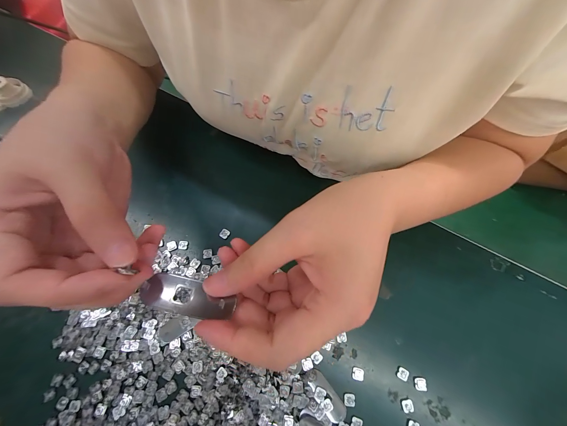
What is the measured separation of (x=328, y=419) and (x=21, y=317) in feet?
1.079

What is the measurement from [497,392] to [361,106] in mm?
306

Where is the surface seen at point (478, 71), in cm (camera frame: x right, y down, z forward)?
(12.4, -9.0, 15.6)

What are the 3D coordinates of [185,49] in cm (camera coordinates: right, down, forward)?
(-8.1, -13.4, 20.1)

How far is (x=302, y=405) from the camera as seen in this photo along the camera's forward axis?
0.233 m

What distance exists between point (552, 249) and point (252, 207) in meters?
1.453

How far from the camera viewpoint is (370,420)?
23.0cm

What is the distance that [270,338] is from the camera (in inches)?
4.32

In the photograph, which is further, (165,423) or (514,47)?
(165,423)

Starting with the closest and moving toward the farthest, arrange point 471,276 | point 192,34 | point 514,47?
point 514,47 < point 192,34 < point 471,276

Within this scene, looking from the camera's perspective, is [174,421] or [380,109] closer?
[380,109]

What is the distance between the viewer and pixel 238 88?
0.209 meters

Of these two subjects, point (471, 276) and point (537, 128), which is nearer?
point (537, 128)

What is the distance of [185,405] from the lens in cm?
23.4

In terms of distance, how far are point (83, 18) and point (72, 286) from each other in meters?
0.269

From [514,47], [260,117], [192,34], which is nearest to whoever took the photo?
[514,47]

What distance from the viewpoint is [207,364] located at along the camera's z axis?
0.243m

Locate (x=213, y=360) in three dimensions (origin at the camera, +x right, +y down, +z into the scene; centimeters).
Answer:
(-6.9, 14.6, 24.3)

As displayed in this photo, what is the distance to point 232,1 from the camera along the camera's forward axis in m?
0.168

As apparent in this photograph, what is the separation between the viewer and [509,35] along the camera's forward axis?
14.0 cm

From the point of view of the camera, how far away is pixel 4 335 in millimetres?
252

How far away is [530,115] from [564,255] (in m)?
1.353

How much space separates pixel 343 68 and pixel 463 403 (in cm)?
32.2
